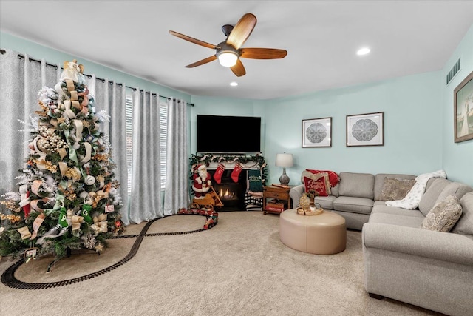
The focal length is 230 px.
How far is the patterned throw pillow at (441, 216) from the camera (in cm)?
174.9
